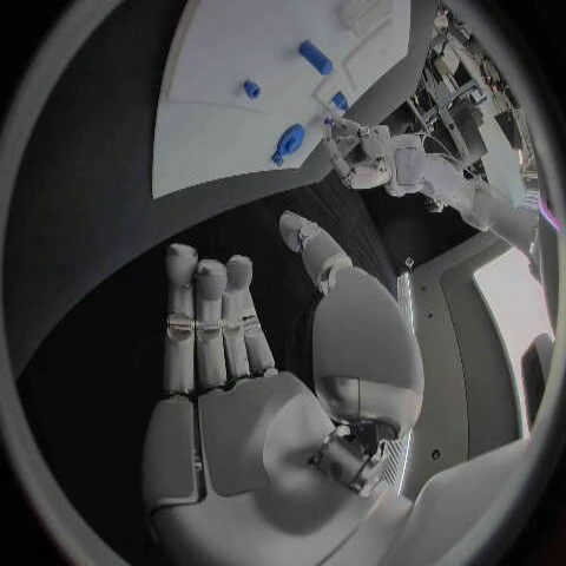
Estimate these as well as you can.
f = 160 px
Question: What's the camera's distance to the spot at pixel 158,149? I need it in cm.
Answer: 11.2 centimetres

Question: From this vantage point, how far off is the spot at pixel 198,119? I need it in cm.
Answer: 12.0 centimetres

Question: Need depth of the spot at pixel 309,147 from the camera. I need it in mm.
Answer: 361 millimetres

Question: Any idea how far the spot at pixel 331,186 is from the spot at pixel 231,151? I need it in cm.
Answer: 183.5 centimetres

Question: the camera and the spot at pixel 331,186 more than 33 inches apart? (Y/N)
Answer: Y

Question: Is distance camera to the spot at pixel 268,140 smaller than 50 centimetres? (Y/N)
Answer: Y

